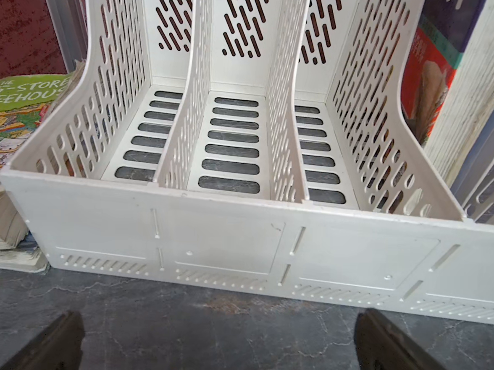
> Does the TCP fall short of the white slotted file organiser at (x=248, y=174) after 10 cm along its heading?
[a] No [b] Yes
b
